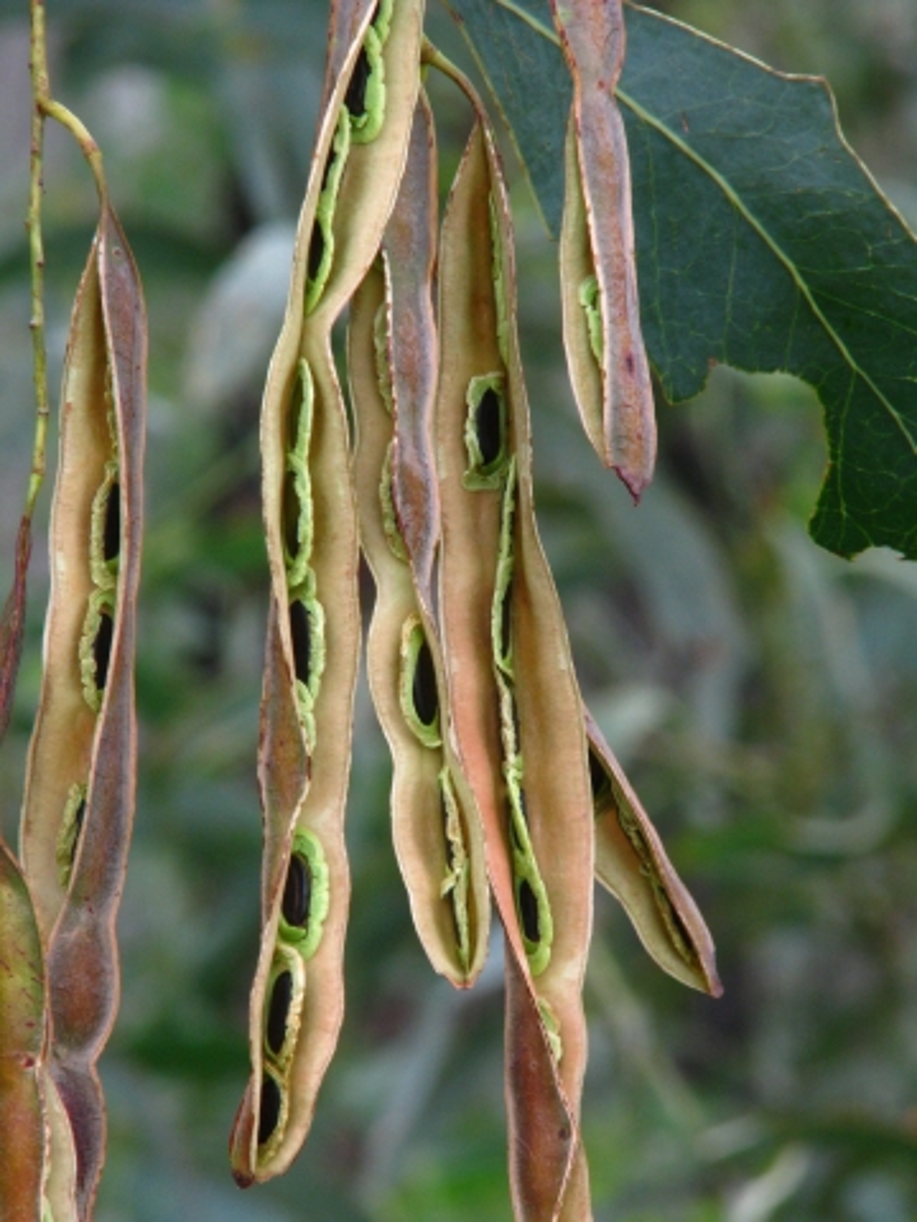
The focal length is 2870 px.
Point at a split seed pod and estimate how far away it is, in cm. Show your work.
Location: (92, 683)
Endpoints: (85, 1210), (108, 210)
Apparent span = √((108 − 85)² + (1210 − 210)²) = 1000 px
Real span ≈ 8.6 cm
Distance from the camera = focal length × real span / apparent span = 2870 × 8.6 / 1000 = 24.7 cm
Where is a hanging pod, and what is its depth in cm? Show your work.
Location: (403, 574)
Endpoints: (419, 108), (449, 978)
Apparent span = √((449 − 419)² + (978 − 108)²) = 871 px
Real span ≈ 7.3 cm
Distance from the camera = focal length × real span / apparent span = 2870 × 7.3 / 871 = 24.1 cm
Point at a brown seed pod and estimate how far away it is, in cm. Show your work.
Location: (510, 691)
Endpoints: (429, 49), (561, 1210)
Apparent span = √((561 − 429)² + (1210 − 49)²) = 1168 px
Real span ≈ 9.8 cm
Distance from the camera = focal length × real span / apparent span = 2870 × 9.8 / 1168 = 24.1 cm
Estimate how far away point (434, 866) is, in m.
0.236
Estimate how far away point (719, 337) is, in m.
0.306
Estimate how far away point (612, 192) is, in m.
0.232
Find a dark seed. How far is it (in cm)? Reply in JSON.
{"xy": [301, 640], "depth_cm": 23.6}
